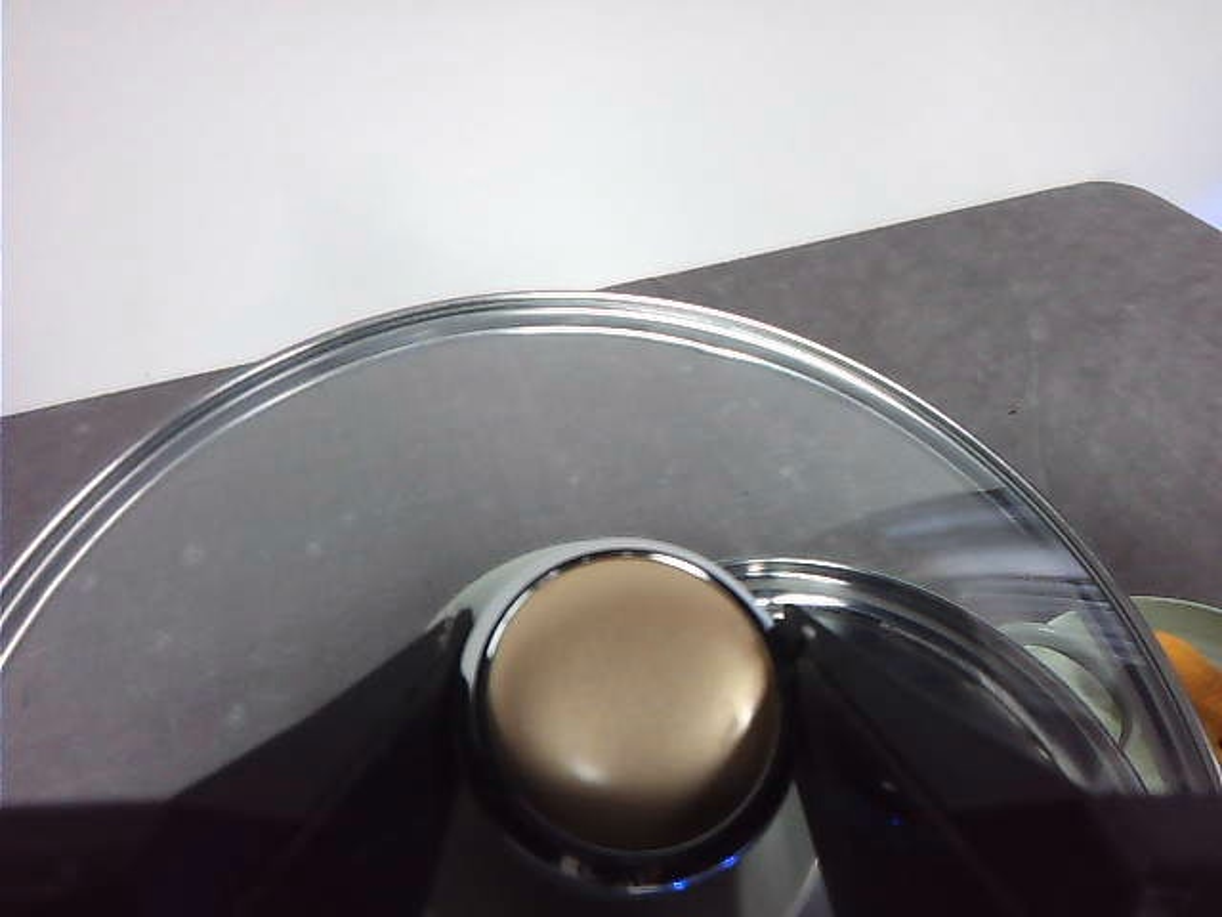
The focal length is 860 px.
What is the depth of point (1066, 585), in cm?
18.0
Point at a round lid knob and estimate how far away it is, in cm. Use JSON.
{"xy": [634, 711], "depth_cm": 10.7}
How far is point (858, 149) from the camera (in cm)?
79.7
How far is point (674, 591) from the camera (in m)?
0.115
